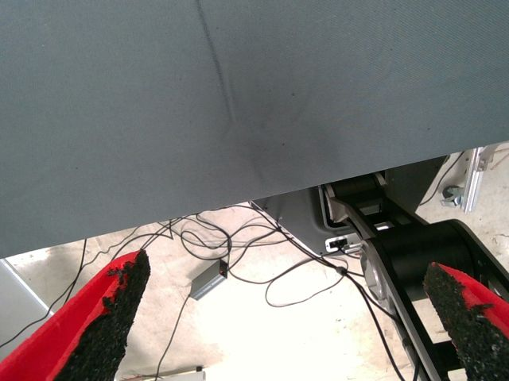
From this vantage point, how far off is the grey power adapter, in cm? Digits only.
132.4

